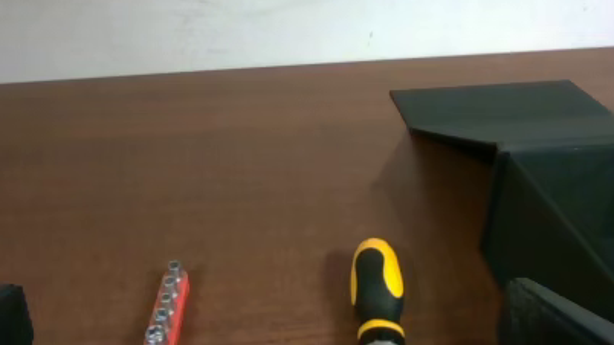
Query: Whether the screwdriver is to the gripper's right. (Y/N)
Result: Y
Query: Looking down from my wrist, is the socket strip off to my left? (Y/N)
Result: Y
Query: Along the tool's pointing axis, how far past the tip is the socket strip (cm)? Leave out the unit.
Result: 12.0
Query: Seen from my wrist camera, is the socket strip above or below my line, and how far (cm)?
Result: down 14.4
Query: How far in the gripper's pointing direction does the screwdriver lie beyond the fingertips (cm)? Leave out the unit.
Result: 15.3
